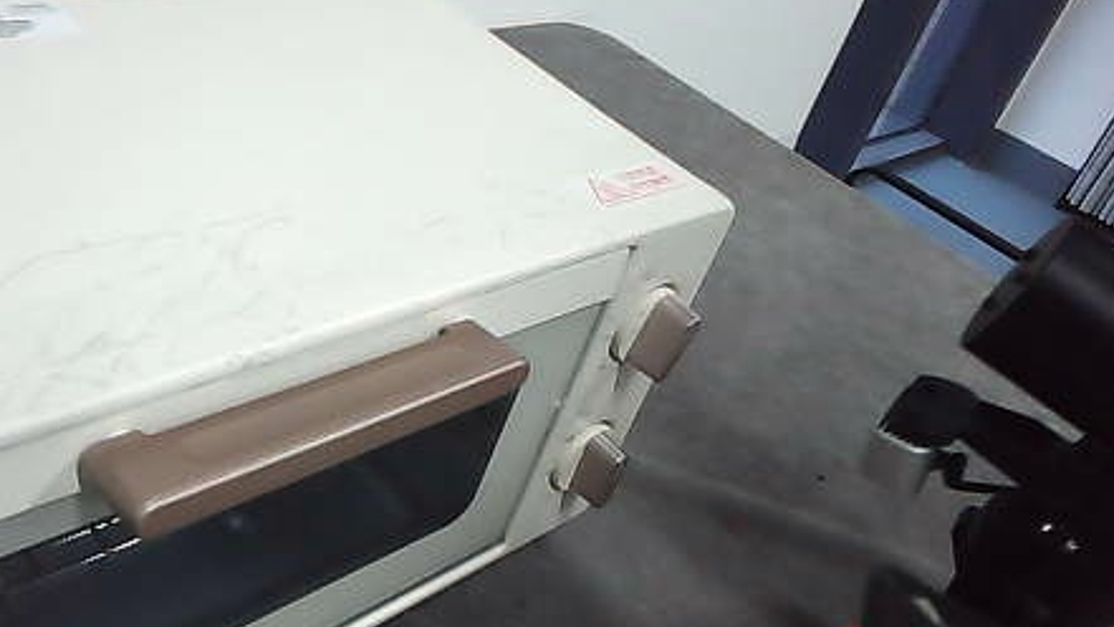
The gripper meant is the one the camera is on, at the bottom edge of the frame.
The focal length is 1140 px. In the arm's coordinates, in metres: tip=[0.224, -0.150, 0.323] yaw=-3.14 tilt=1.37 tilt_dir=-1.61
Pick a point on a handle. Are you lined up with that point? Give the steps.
Handle: pixel (180, 476)
Going straight down, the gripper lands: below the image
Error right in the image ~ -0.045 m
Error up in the image ~ 0.128 m
Image right, in the arm's axes = (cos(yaw), sin(yaw)) = (cos(-3.14), sin(-3.14)) = (-1.000, -0.002)
Image up, in the arm's axes = (-sin(yaw), cos(yaw)) = (0.002, -1.000)
Move = error right * image right + error up * image up = -0.045 * (-1.000, -0.002) + 0.128 * (0.002, -1.000) = (0.045, -0.128) m
New position = tip + move = (0.224, -0.150) + (0.045, -0.128) = (0.269, -0.278) m
Length of the move = sqrt(0.045**2 + (-0.128)**2) = 0.136 m
Lined up (within 0.02 m)? 0.136 >= 0.02, so no
